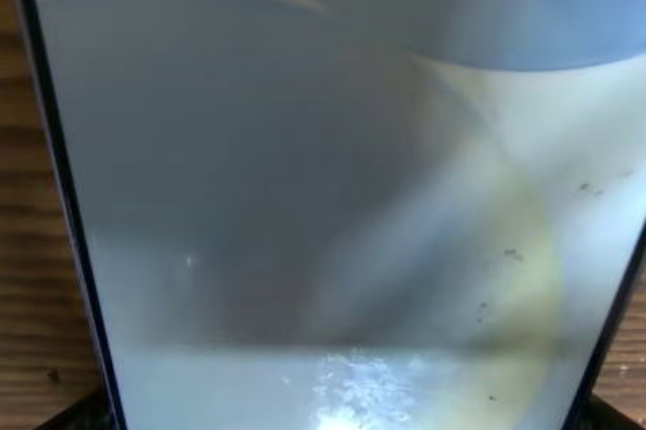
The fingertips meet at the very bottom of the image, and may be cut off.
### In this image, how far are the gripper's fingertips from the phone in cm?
5.8

